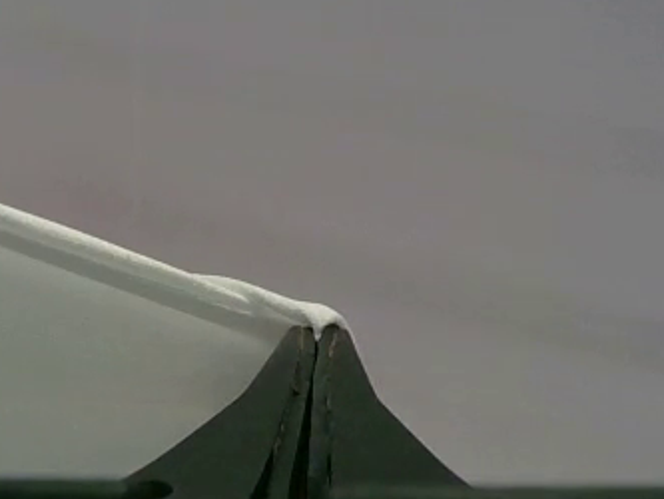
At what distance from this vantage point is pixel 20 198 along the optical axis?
40.27 inches

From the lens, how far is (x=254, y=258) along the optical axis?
934mm

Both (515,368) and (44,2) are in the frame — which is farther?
(44,2)

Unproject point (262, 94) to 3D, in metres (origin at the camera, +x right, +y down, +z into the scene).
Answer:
(-0.077, -0.171, 0.868)

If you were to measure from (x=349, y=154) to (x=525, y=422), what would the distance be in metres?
0.359

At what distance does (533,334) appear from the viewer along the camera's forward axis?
84.4 cm

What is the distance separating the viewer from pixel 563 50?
746 mm

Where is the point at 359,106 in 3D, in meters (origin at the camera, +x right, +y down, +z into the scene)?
(0.030, -0.152, 0.834)

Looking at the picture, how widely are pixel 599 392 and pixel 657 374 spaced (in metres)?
0.063

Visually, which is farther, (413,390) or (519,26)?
(413,390)

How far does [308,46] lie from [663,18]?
35.2 centimetres

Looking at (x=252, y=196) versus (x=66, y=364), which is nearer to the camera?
(x=66, y=364)

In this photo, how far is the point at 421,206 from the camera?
845 millimetres

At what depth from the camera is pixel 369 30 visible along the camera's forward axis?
804 millimetres

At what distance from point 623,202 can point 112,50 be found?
59.1 cm

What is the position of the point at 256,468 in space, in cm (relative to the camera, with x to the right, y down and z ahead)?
(-0.8, 2.3, 8.1)

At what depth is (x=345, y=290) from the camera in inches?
35.64

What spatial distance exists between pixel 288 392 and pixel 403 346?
803mm

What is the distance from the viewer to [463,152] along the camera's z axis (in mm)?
812

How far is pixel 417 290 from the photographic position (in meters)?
0.875

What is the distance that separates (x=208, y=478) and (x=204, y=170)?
33.97 inches

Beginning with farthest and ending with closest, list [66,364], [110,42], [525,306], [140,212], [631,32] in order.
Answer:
[140,212] > [110,42] > [525,306] > [631,32] > [66,364]

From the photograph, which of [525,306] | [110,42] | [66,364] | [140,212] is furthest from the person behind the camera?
[140,212]
